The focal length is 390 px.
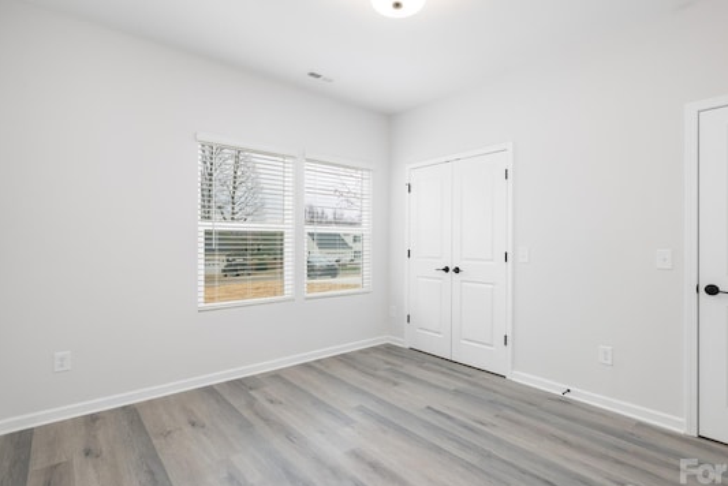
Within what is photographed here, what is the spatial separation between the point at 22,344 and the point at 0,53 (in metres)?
1.89

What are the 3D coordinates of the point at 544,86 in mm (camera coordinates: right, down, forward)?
(1536, -1326, 3226)

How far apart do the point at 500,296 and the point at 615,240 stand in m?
1.10

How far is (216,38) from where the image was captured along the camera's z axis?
3.10m

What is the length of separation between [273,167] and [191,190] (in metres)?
0.82

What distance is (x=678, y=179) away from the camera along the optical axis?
2491 mm

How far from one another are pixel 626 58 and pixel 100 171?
3.92 metres

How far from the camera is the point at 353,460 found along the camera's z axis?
2.19 meters

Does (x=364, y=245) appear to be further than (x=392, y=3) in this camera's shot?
Yes

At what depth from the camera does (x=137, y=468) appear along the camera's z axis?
215 centimetres

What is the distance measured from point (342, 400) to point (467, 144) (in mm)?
2669

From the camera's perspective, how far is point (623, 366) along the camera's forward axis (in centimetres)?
273

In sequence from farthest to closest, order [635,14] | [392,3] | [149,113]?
[149,113] → [635,14] → [392,3]

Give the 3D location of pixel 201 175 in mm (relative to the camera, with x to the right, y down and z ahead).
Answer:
(-1383, -576, 3398)

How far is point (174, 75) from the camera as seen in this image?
128 inches

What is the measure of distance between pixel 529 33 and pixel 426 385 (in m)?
2.93

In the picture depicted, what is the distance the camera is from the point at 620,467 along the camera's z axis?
2046 millimetres

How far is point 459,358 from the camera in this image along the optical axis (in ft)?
12.8

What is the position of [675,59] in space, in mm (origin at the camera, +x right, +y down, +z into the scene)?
(2097, -1234, 2510)

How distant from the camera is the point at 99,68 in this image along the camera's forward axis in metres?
2.95

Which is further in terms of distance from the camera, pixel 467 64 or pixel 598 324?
pixel 467 64

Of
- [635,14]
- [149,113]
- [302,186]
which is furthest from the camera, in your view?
[302,186]

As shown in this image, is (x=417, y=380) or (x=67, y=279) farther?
(x=417, y=380)
